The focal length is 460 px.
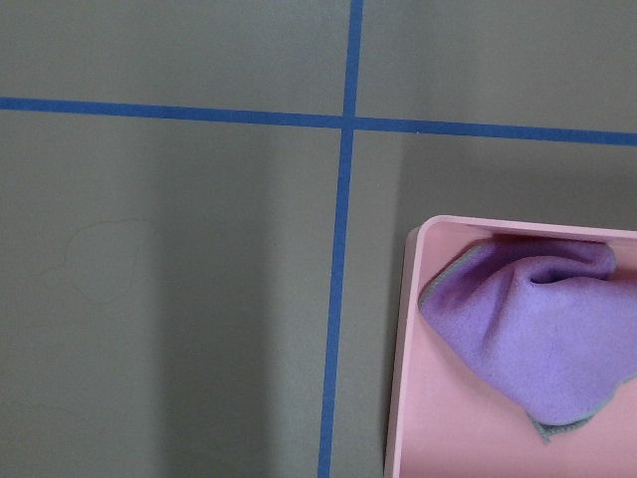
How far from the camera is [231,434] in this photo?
1.272ft

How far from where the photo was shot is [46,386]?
39.2 centimetres

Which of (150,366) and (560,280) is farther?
(150,366)

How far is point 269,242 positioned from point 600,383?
0.275 meters

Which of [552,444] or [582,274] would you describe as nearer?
[582,274]

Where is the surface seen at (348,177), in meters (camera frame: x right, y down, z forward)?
(0.024, -0.049, 0.374)

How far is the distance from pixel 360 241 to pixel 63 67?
11.15 inches

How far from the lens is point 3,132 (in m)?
0.382

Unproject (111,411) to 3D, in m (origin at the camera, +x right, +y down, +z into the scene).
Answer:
(-0.176, 0.148, 0.390)

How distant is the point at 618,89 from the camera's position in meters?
0.364

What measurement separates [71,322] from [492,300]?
0.339m

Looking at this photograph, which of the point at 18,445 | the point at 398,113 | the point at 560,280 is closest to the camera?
the point at 560,280

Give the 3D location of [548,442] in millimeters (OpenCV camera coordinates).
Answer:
(186, 167, 373)

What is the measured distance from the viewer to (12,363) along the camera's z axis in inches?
15.42

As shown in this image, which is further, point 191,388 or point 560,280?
point 191,388

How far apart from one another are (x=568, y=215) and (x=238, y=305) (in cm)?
27.8

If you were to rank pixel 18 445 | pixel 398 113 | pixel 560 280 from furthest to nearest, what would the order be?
pixel 18 445
pixel 398 113
pixel 560 280

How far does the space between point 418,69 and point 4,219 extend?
1.195 ft

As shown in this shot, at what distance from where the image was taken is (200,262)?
0.380m

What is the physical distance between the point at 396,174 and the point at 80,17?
11.36 inches

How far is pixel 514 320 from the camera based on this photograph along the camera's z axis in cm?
30.9

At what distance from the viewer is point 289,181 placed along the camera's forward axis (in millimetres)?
376

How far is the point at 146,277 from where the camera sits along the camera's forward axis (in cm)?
38.2
